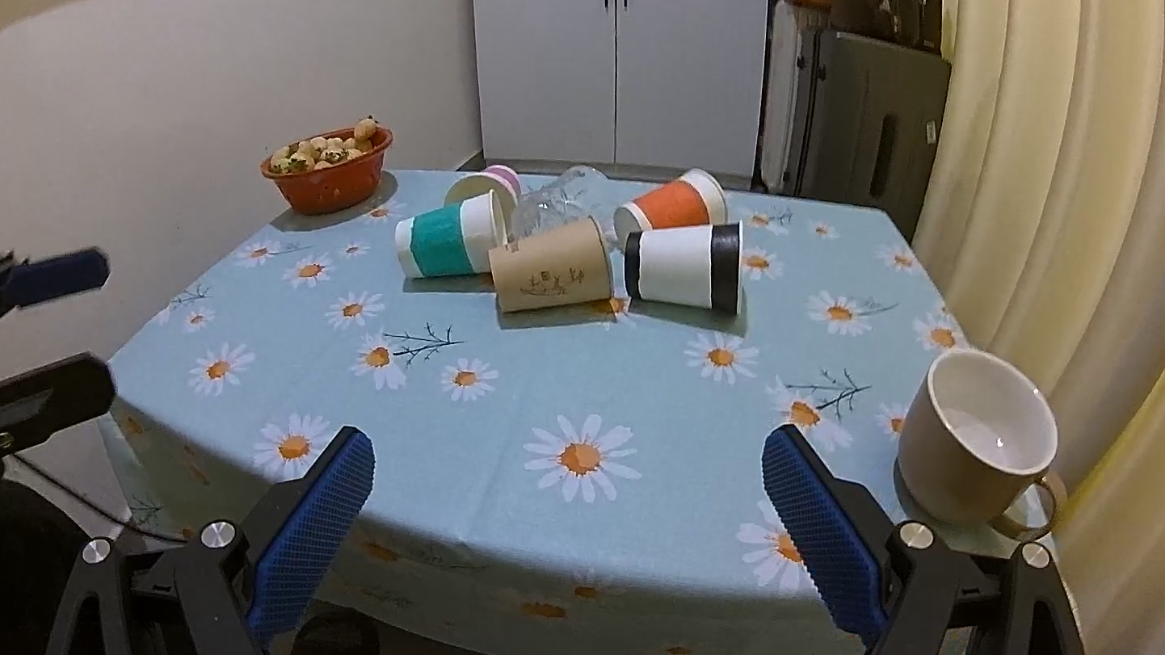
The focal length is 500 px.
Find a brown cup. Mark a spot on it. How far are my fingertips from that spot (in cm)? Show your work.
Where the fingertips would meet: at (568, 435), depth ≈ 12.9 cm
Brown cup: at (550, 275), depth ≈ 36.7 cm
Ahead = object depth − fingertip depth = 36.7 − 12.9 = 23.8 cm
Right of the fingertips ≈ -1.1 cm
Down from the fingertips ≈ -5.3 cm
Total distance = √(ahead² + right² + down²) = √(23.8² + (-1.1)² + (-5.3)²) = 24.4 cm
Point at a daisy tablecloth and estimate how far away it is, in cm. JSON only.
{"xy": [570, 392], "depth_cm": 32.5}
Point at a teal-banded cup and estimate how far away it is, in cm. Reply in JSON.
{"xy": [450, 243], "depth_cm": 40.8}
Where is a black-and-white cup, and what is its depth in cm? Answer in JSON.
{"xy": [683, 265], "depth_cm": 36.4}
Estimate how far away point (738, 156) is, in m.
1.62
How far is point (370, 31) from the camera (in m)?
1.07
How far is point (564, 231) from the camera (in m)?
0.38
